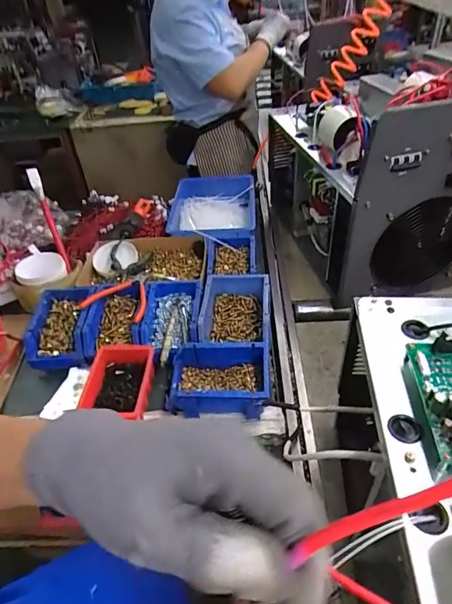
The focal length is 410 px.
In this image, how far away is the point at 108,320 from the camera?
789 mm

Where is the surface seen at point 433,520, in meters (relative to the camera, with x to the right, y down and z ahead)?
(0.160, 0.168, 0.318)

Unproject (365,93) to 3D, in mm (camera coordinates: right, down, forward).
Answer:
(334, -498, 987)

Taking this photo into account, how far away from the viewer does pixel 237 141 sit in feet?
4.302

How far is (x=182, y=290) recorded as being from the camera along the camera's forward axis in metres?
0.813

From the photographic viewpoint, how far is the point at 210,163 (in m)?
1.382

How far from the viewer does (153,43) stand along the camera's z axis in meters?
1.149

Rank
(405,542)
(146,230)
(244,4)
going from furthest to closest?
(244,4) → (146,230) → (405,542)

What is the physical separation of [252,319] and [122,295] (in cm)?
26.0

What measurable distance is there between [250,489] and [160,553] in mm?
40

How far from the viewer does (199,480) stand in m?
0.167

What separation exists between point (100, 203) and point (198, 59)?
48.7cm

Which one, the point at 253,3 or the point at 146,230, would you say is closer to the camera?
the point at 146,230

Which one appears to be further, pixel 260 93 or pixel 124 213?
pixel 260 93

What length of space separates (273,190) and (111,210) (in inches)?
18.29

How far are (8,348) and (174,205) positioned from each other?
1.699 ft

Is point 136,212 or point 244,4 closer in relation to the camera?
point 136,212

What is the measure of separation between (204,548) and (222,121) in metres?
1.286

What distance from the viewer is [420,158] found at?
0.658m

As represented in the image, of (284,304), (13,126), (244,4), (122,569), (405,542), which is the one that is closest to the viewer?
(405,542)

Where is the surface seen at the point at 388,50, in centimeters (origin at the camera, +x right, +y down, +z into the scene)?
(94.7, -146.1, 239.3)

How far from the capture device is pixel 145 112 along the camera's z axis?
1.813 meters

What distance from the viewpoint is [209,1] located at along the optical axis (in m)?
1.128
